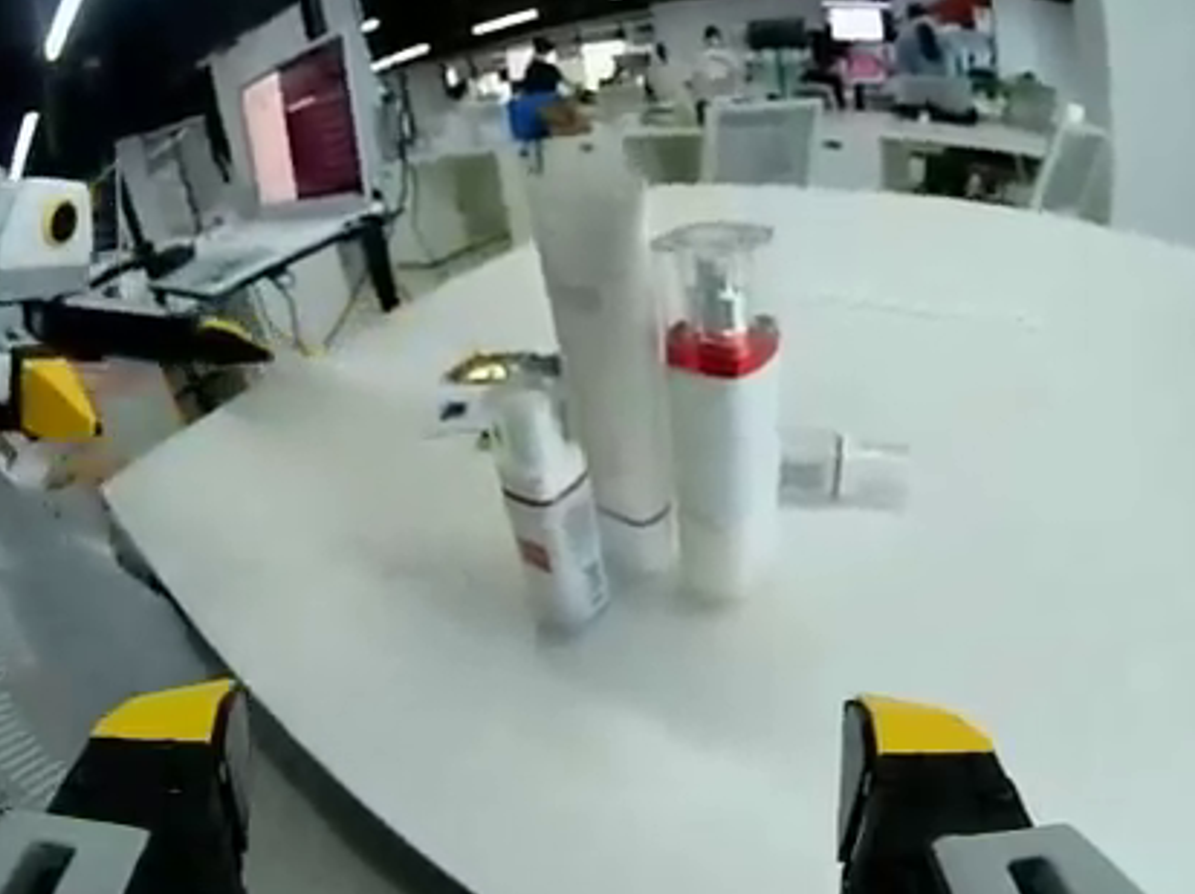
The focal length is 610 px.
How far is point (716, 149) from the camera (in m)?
1.679
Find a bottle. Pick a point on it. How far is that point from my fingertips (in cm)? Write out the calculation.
Where the fingertips would meet: pixel (572, 668), depth ≈ 12.8 cm
Bottle: pixel (536, 461), depth ≈ 22.7 cm
Forward = object depth - fingertip depth = 22.7 - 12.8 = 9.9 cm
Right of the fingertips ≈ -0.6 cm
Down from the fingertips ≈ -4.0 cm
Straight-line distance = √(forward² + right² + down²) = √(9.9² + (-0.6)² + (-4.0)²) = 10.7 cm
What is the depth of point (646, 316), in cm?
23.0
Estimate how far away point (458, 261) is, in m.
3.883
